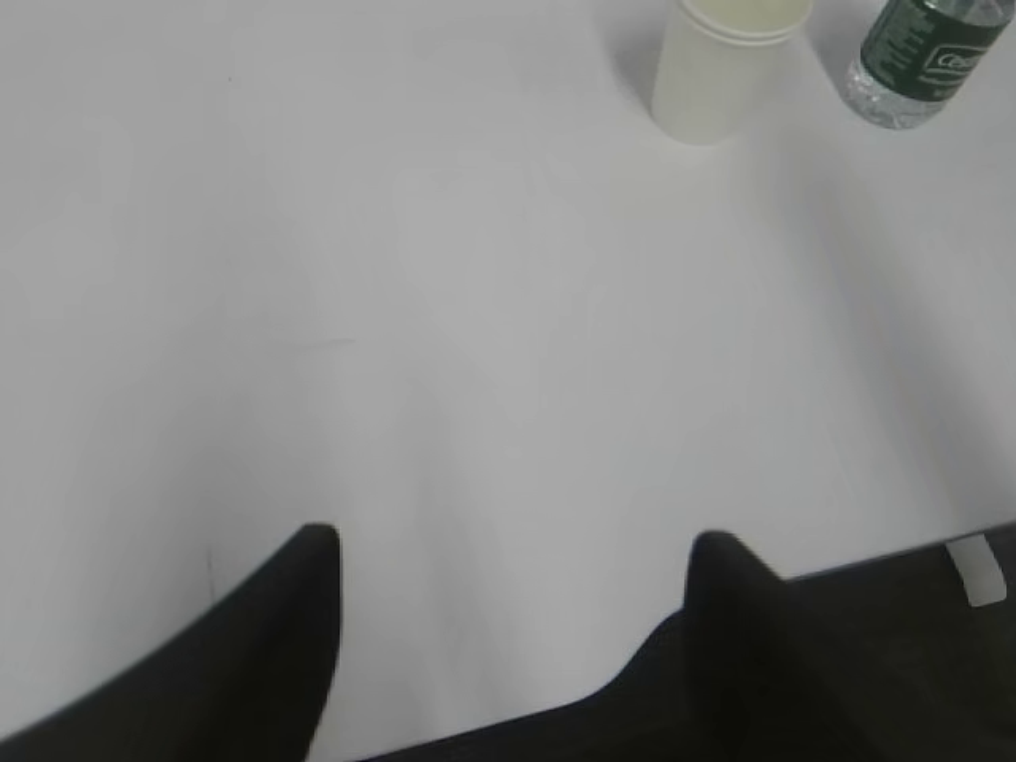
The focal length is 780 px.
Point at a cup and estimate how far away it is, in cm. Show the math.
Pixel: (716, 69)
Endpoints: (661, 53), (769, 76)
Apparent size = √((769 − 661)² + (76 − 53)²) = 110 px
Actual size ≈ 5.7 cm
Depth = focal length × actual size ÷ apparent size = 780 × 5.7 ÷ 110 = 40.4 cm
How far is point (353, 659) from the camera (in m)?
0.30
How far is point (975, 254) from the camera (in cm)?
42.3
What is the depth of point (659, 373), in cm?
37.2
